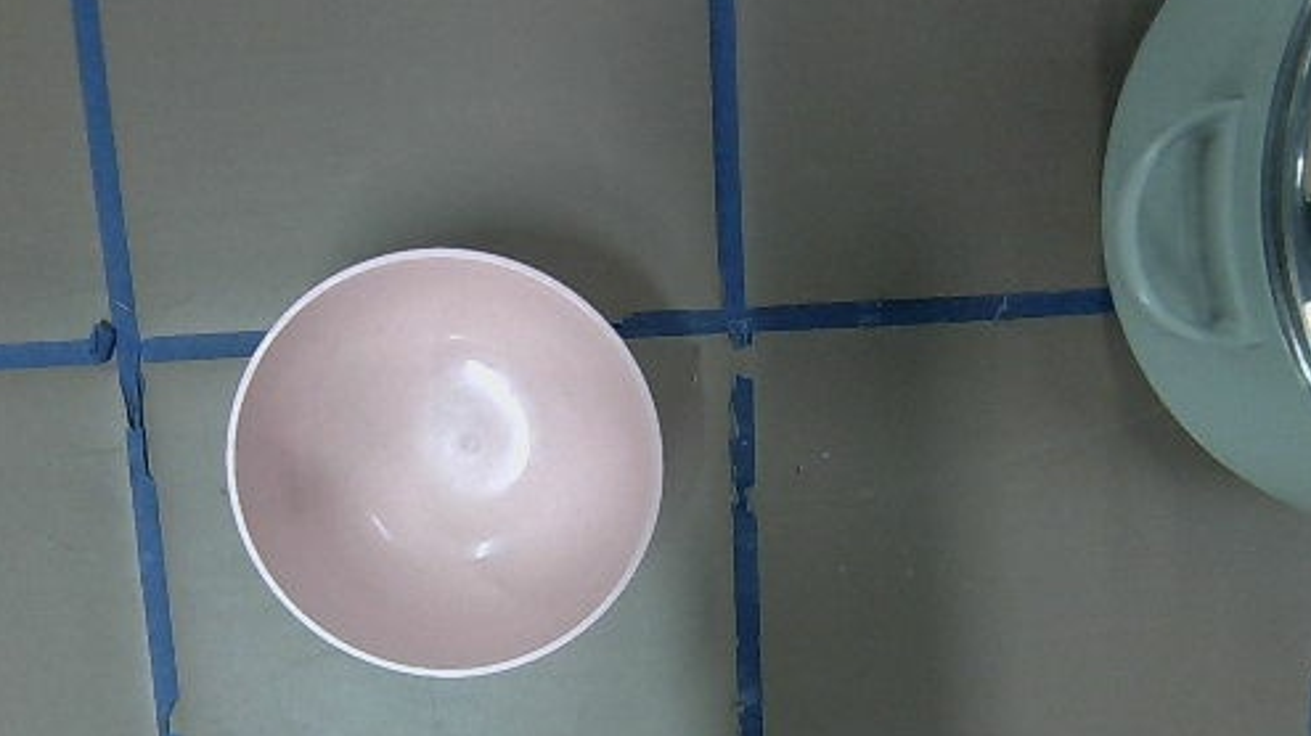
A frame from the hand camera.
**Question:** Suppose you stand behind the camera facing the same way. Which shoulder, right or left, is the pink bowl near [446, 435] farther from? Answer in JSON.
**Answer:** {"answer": "right"}

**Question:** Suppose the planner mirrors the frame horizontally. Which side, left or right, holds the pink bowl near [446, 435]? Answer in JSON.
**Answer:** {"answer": "right"}

